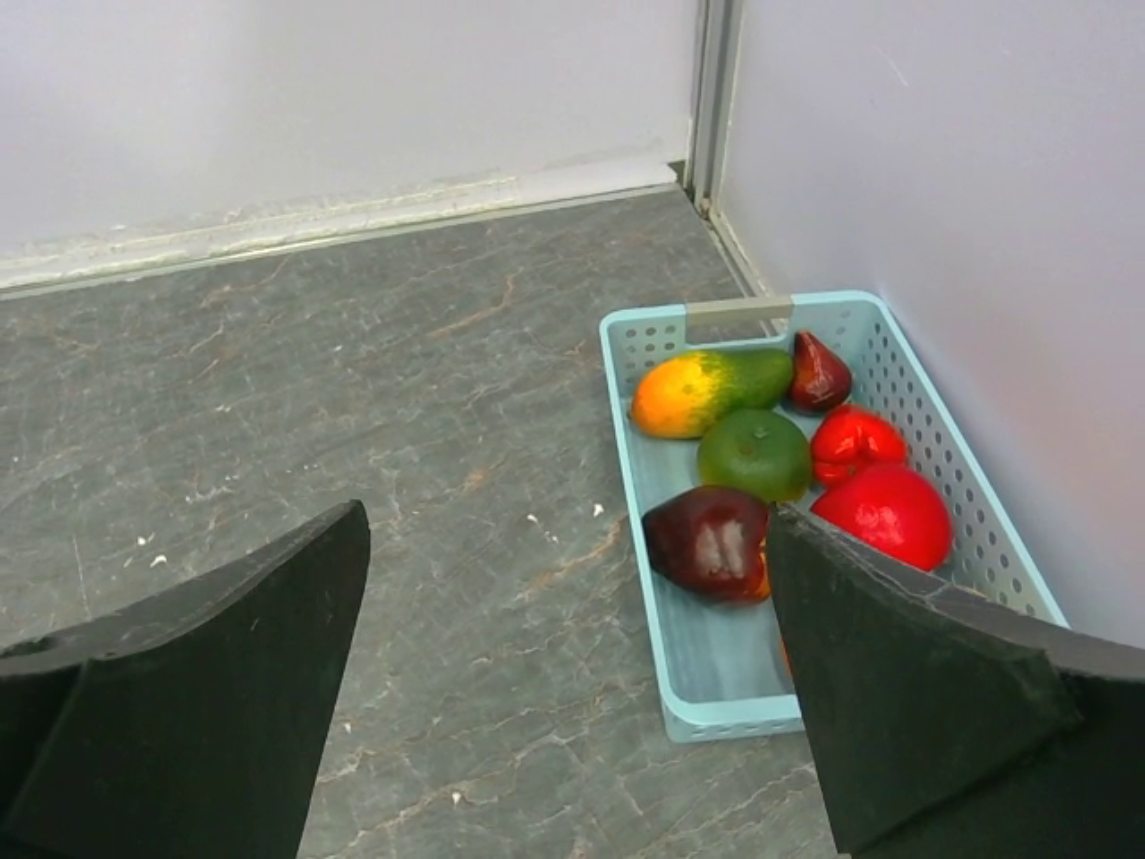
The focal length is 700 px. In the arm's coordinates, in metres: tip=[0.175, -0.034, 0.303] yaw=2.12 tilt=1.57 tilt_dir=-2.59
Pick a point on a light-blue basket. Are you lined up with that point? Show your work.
Light-blue basket: at (721, 675)
Going straight down, the gripper lands at: (604, 803)
Gap right in the picture ≈ 0.072 m
Gap up in the picture ≈ 0.068 m
Picture right, in the arm's axes = (cos(yaw), sin(yaw)) = (cos(2.12), sin(2.12)) = (-0.522, 0.853)
Picture up, in the arm's axes = (-sin(yaw), cos(yaw)) = (-0.853, -0.522)
Move = gap right × picture right + gap up × picture up = 0.072 × (-0.522, 0.853) + 0.068 × (-0.853, -0.522) = (-0.096, 0.026) m
New position = tip + move = (0.175, -0.034) + (-0.096, 0.026) = (0.079, -0.008) m
Length of the move = √((-0.096)² + 0.026²) = 0.099 m
Lined up (within 0.02 m)? 0.099 ≥ 0.02, so no
